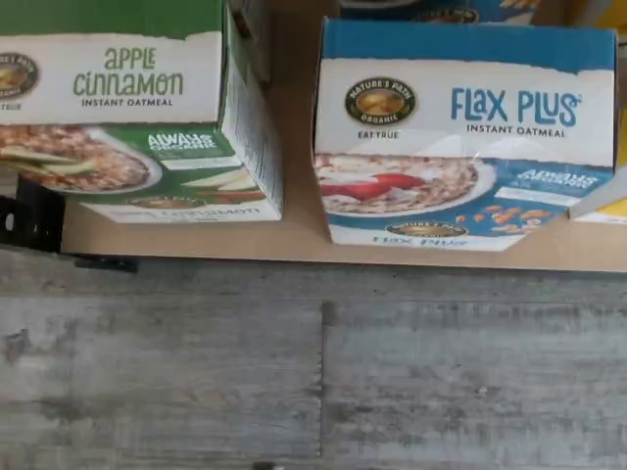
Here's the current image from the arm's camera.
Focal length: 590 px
The spot at (367, 32) sits 25.3 cm from the camera.
The image puts the spot at (447, 388) at a depth of 50.3 cm.
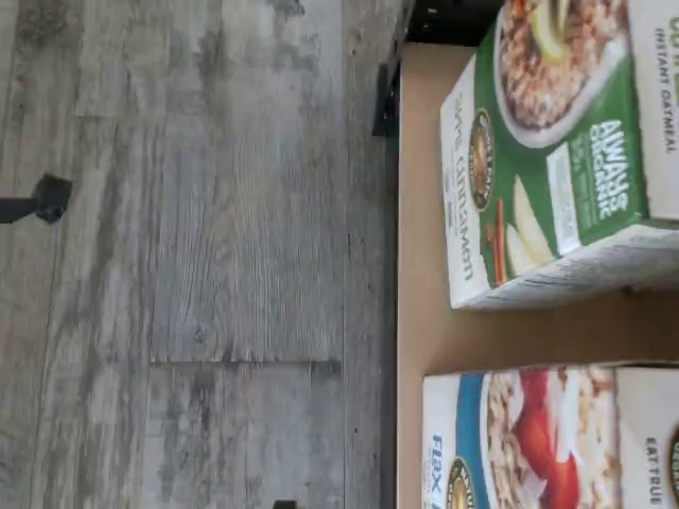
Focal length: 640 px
The spot at (57, 285) sits 44.5 cm from the camera.
The image puts the spot at (228, 133) at a depth of 47.7 cm.
